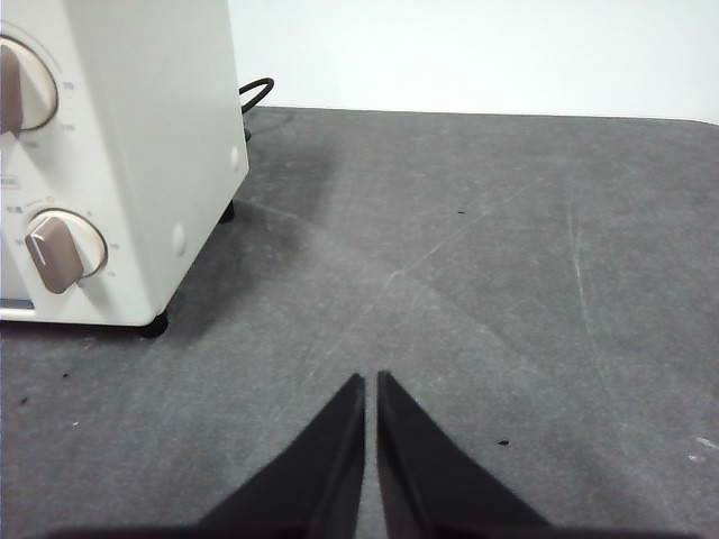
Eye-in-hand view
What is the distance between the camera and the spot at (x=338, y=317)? It's about 32.0 cm away.
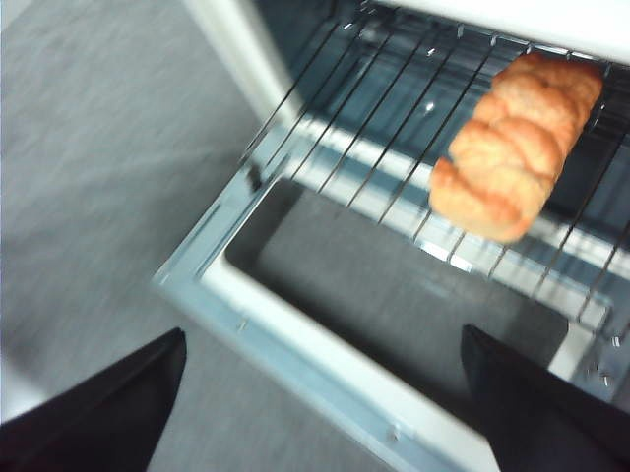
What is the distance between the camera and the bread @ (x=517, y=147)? It's about 21.5 cm away.
